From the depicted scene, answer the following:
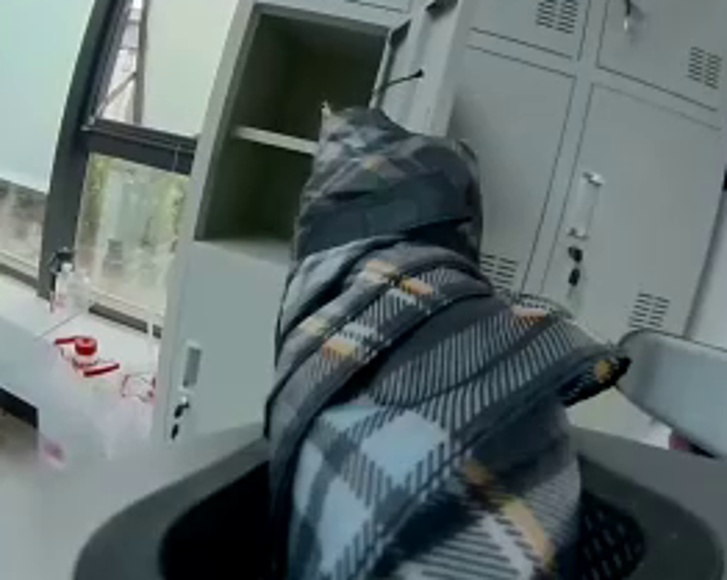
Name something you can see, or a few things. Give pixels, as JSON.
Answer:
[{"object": "windows", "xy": [95, 43]}]

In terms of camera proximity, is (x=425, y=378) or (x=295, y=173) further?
(x=295, y=173)

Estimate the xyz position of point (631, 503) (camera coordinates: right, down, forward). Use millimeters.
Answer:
(51, 44, 70)

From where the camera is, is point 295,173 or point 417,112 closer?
point 417,112

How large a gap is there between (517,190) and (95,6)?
5.886 feet

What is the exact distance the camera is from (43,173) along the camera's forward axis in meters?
1.599

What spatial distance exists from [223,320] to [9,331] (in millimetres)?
1186

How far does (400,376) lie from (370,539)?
30mm

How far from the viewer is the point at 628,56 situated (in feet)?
1.865

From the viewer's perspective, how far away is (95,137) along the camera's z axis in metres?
1.466

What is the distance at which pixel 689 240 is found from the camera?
0.641 metres

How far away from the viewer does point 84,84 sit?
1.391 meters

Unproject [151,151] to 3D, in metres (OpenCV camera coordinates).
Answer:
(-0.815, -0.506, 1.447)

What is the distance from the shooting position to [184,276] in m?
0.725

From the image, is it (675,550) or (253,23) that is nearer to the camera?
(675,550)

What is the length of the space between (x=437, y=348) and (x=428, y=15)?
0.541 meters

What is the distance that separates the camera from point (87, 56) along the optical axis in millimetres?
1359

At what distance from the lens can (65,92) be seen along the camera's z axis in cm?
150.1
